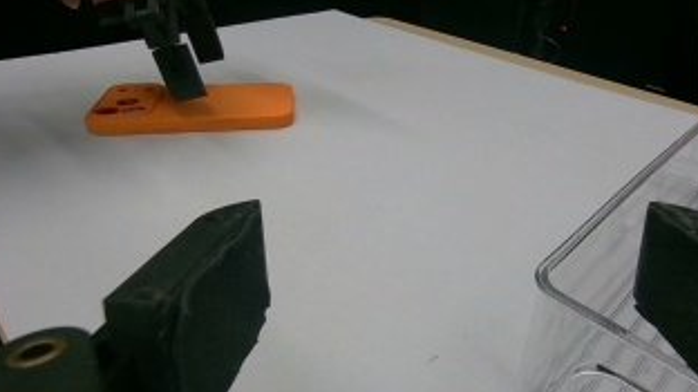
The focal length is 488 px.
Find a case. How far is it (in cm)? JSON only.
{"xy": [229, 104], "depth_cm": 38.9}
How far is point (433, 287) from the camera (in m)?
0.242
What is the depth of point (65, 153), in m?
0.335
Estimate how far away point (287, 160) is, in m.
0.341
